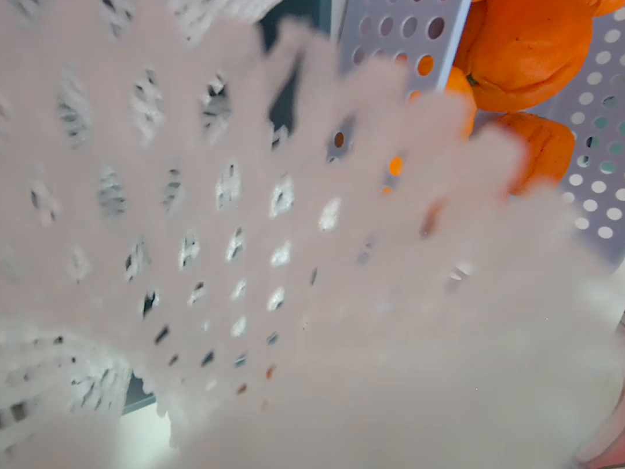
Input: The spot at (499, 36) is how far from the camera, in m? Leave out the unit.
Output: 0.235
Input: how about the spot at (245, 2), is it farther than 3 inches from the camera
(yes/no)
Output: Yes
